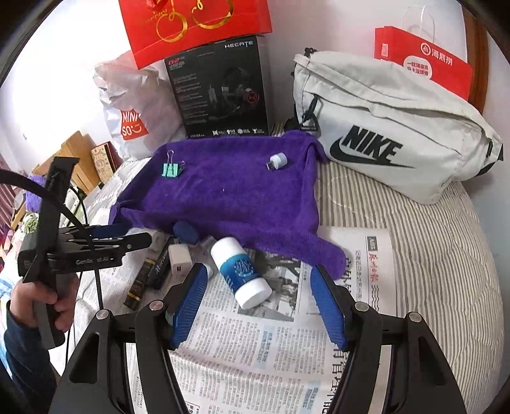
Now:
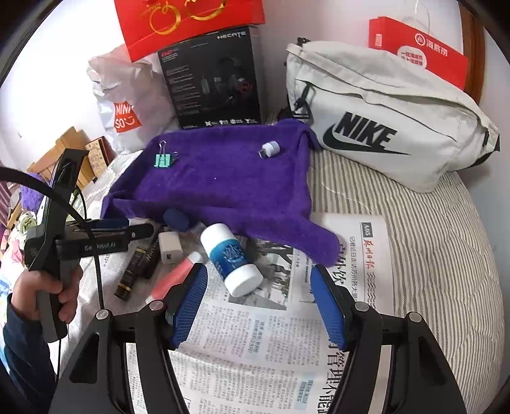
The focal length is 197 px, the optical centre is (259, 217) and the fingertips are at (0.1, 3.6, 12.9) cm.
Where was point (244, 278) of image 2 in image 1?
[254, 292]
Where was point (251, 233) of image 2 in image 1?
[260, 246]
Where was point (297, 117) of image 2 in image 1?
[305, 130]
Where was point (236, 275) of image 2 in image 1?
[246, 289]
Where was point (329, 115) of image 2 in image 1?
[337, 128]
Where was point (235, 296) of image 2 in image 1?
[244, 308]
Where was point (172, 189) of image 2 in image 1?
[180, 199]
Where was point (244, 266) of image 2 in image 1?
[254, 280]
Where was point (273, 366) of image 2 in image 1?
[280, 374]
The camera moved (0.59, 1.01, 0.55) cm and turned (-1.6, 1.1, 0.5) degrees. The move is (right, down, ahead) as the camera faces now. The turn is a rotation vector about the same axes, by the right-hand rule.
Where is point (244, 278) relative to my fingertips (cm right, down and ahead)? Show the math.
Match in image 1: (254, 292)
Lens distortion: small
Corrected for the turn = (254, 292) rotated by (1.6, -1.1, -0.5) degrees = (251, 286)
Disparity in y = 286 - 278 = 8 px, too small to triangulate
Depth by eye ~ 16.7 cm
Right of the camera = (x - centre x) * depth / focal length = (244 - 259) * 16.7 / 197 = -1.3 cm
Down from the camera = (y - centre y) * depth / focal length = (278 - 217) * 16.7 / 197 = 5.2 cm
From the fingertips = (right, down, depth) - fingertips = (-1.3, 5.2, 16.7) - (0.1, 3.6, 12.9) = (-1.4, 1.6, 3.8) cm
Between the fingers? no
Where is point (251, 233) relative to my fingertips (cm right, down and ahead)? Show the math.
Match in image 1: (260, 246)
Lens distortion: small
Corrected for the turn = (260, 246) rotated by (1.6, -1.1, -0.5) degrees = (256, 240)
Disparity in y = 240 - 233 = 7 px, too small to triangulate
Depth by eye ~ 22.4 cm
Right of the camera = (x - centre x) * depth / focal length = (251 - 259) * 22.4 / 197 = -0.9 cm
Down from the camera = (y - centre y) * depth / focal length = (233 - 217) * 22.4 / 197 = 1.8 cm
From the fingertips = (right, down, depth) - fingertips = (-0.9, 1.8, 22.4) - (0.1, 3.6, 12.9) = (-1.0, -1.8, 9.5) cm
Between the fingers? no
